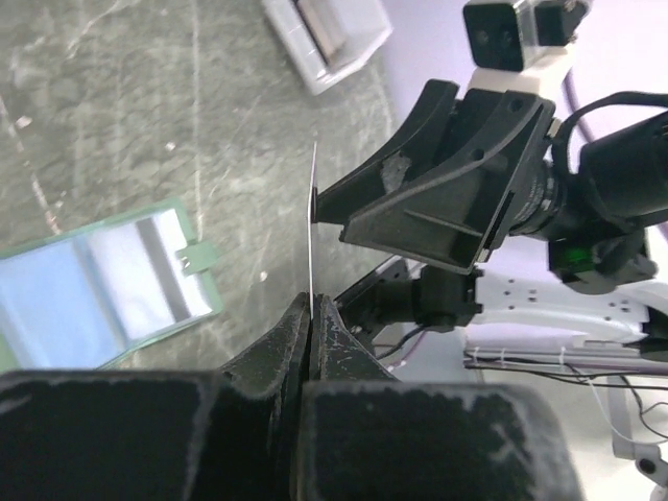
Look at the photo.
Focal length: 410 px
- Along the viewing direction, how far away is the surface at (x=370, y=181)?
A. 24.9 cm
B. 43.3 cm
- A.
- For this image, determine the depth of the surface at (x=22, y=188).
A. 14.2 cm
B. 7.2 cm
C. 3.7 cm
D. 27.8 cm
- D.
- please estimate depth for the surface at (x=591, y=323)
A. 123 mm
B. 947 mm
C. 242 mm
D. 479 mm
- D.
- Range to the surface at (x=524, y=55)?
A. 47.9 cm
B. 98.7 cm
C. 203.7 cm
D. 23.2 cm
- D.
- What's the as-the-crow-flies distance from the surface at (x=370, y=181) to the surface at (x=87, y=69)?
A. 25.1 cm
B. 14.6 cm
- A.
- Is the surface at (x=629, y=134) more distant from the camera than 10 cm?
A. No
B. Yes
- B.
